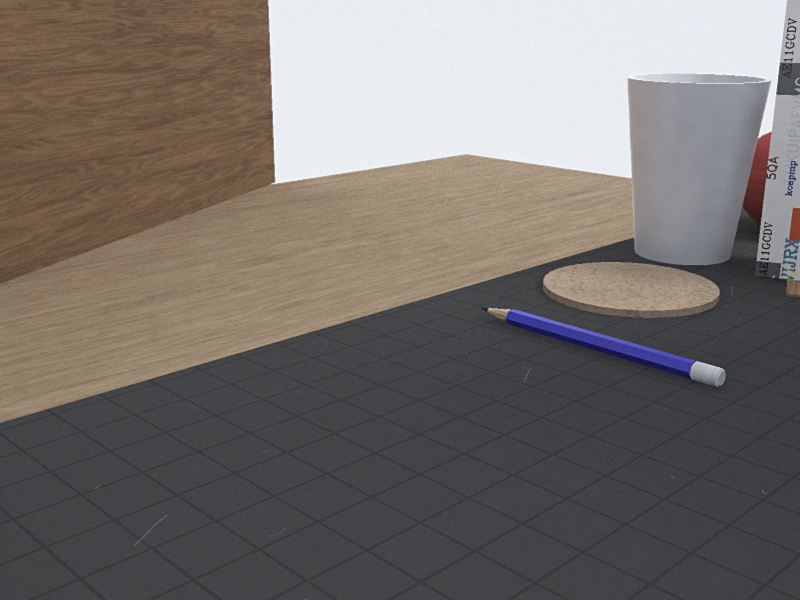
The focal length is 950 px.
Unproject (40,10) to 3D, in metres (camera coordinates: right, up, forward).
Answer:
(-1.427, 1.149, 3.783)

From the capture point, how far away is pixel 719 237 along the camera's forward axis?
0.595 m

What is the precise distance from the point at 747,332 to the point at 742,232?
0.756 feet

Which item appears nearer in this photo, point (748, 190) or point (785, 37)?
point (785, 37)

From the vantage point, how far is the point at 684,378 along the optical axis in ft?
1.371

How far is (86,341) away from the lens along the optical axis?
3.094m

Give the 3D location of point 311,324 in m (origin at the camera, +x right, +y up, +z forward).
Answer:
(-0.303, -0.084, 3.261)

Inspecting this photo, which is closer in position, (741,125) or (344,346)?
(344,346)

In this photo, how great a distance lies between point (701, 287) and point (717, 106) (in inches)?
4.32

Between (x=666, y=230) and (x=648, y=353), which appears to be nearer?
(x=648, y=353)

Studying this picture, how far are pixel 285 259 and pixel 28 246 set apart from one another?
103.9 cm

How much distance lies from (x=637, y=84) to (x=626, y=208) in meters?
4.675

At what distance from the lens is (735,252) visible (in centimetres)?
63.0

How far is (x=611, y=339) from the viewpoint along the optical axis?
443mm

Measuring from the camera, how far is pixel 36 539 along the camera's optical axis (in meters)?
0.292

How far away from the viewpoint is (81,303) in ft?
11.438

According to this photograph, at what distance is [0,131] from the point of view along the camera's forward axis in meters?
3.645

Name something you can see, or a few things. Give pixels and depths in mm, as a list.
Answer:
- coaster (631,289): 534 mm
- cup (691,161): 574 mm
